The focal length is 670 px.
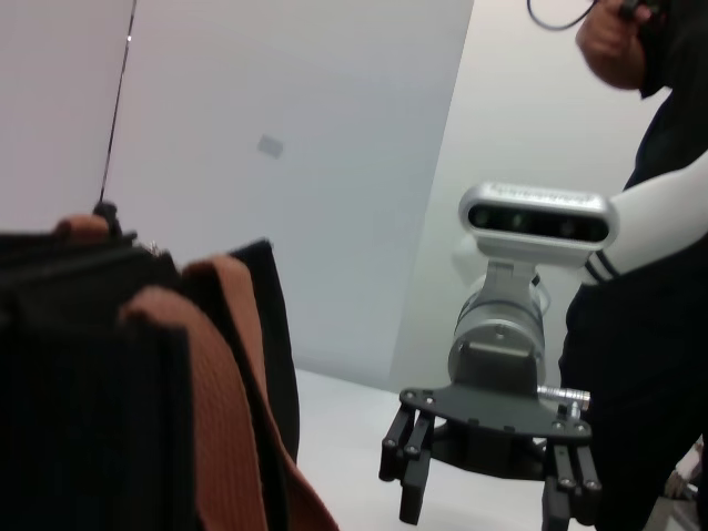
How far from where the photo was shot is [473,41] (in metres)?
2.06

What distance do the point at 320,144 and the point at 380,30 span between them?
0.15m

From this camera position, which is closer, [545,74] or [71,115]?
[71,115]

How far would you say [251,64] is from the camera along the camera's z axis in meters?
0.84

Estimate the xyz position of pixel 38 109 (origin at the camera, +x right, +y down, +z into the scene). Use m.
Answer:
(-0.329, -0.163, 0.709)

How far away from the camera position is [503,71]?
6.785 feet

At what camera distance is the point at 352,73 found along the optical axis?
83.8 cm

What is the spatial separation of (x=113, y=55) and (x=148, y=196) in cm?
17.5

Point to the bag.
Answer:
(77, 388)

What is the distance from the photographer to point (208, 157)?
86.3cm

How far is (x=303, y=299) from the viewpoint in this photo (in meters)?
0.88

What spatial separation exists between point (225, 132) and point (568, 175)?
151.3 centimetres

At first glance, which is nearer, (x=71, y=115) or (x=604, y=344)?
(x=71, y=115)

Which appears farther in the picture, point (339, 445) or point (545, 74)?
point (545, 74)

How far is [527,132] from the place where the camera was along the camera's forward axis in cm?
209.5

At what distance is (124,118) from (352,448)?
1.661ft

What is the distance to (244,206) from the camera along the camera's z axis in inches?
34.19

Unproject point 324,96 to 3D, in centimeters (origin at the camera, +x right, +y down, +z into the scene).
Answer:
(-3.7, -21.0, 84.4)
